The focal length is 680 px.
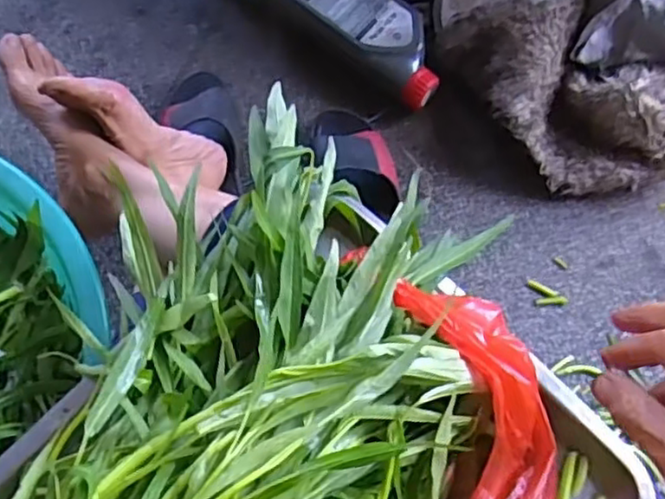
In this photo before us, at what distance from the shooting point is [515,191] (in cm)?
76.9

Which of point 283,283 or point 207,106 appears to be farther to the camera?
point 207,106

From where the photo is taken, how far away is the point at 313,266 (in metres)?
0.38

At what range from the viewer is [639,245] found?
749mm

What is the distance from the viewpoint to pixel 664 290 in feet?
2.41

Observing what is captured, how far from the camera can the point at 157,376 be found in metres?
0.38

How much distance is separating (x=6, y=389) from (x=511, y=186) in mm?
549

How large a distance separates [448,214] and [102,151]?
375 mm

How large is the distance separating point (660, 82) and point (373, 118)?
0.30 m

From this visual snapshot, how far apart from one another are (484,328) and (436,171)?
0.44 m

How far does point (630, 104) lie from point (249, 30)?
0.45 m

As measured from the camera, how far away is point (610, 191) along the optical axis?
74.9 centimetres

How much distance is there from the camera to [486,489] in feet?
1.16

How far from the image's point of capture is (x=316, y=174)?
42.4 centimetres

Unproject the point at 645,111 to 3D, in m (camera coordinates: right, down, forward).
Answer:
(0.315, -0.139, 0.696)

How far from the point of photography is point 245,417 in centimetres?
32.3

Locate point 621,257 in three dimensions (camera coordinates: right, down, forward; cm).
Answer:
(31.3, 0.9, 74.5)

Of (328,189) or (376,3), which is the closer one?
(328,189)

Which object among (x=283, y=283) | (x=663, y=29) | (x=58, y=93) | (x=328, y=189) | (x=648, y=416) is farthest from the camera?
(x=663, y=29)

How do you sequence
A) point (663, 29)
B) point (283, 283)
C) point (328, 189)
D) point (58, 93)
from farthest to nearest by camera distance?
point (663, 29) → point (58, 93) → point (328, 189) → point (283, 283)

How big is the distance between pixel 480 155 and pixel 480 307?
43.3cm

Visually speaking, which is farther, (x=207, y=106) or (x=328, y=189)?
(x=207, y=106)

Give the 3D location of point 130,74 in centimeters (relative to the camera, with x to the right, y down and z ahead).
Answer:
(-24.8, -21.5, 83.2)
